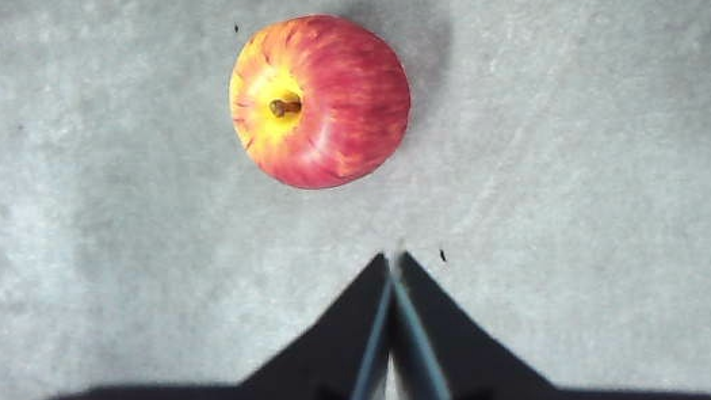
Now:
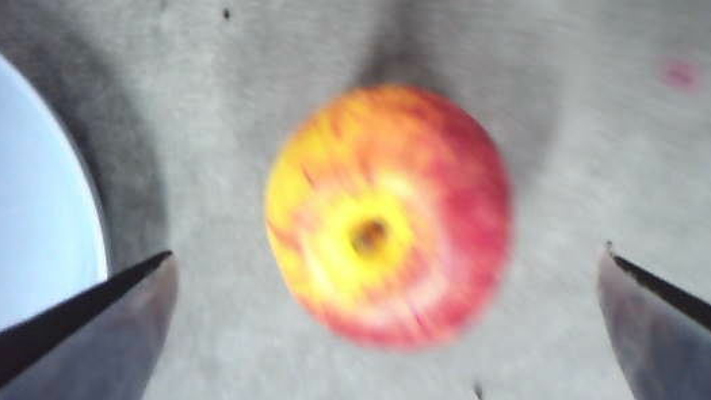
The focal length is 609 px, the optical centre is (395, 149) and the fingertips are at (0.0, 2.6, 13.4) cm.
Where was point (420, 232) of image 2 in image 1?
[305, 88]
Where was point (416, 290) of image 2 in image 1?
[312, 132]
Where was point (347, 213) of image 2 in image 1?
[267, 92]
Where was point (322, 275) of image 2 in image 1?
[259, 137]
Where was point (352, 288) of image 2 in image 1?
[277, 140]
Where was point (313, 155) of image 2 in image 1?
[241, 60]
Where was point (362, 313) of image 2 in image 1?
[285, 156]
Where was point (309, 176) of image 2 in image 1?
[241, 75]
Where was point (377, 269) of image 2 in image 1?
[289, 124]
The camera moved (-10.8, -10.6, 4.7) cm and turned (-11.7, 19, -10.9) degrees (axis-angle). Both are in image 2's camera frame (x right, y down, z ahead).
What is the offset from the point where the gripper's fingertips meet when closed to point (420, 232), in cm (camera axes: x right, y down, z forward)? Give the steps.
Same point in image 1: (305, 88)
Lens distortion: small
Without the rotation = (305, 88) rotated by (11.7, -19, 10.9) degrees = (99, -98)
Disparity in y = -98 - 232 = -330 px
Pixels from centre = -98 - 149 = -247 px
Depth = (focal length * move down - pixels from centre * move ahead) / disparity = (609 * (-10.6) - (-247) * 4.7) / (-330) = (-6455.4 - (-1160.9)) / (-330) = -5294.5 / (-330) = 16.0 cm
Right of the camera = (x - centre x) * depth / focal length = (420 - 395) * 16.0 / 609 = 0.7 cm
Down from the camera = (y - centre y) * depth / focal length = (232 - 149) * 16.0 / 609 = 2.2 cm
Offset = (right, down, depth) - fingertips = (0.7, 2.2, 16.0) - (0.0, 2.6, 13.4) = (0.7, -0.4, 2.6) cm
Between the fingers? no
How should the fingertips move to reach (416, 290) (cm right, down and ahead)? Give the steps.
Same point in image 1: (312, 132)
Lens distortion: small
Without the rotation = (312, 132) rotated by (11.7, -19, 10.9) degrees = (101, -43)
Disparity in y = -43 - 290 = -333 px
Pixels from centre = -43 - 149 = -192 px
Depth = (focal length * move down - pixels from centre * move ahead) / disparity = (609 * (-10.6) - (-192) * 4.7) / (-333) = (-6455.4 - (-902.4)) / (-333) = -5553 / (-333) = 16.7 cm
Right of the camera = (x - centre x) * depth / focal length = (416 - 395) * 16.7 / 609 = 0.6 cm
Down from the camera = (y - centre y) * depth / focal length = (290 - 149) * 16.7 / 609 = 3.9 cm
Offset = (right, down, depth) - fingertips = (0.6, 3.9, 16.7) - (0.0, 2.6, 13.4) = (0.6, 1.3, 3.3) cm
Between the fingers? no
